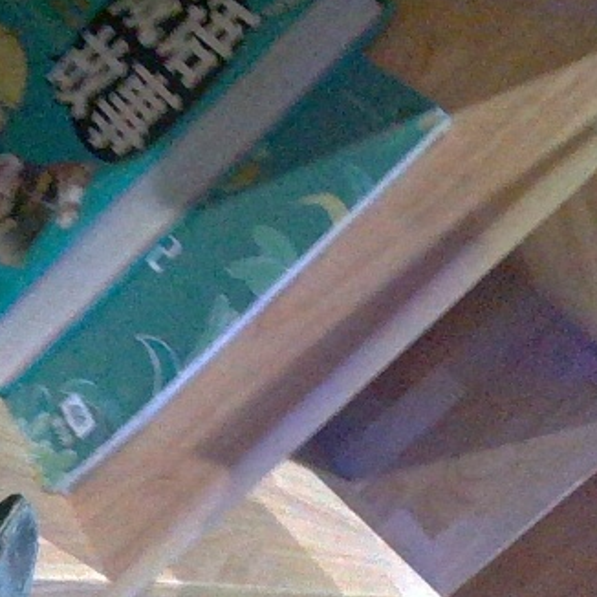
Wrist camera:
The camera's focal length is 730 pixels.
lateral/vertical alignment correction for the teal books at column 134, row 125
6 cm to the left, 1 cm up
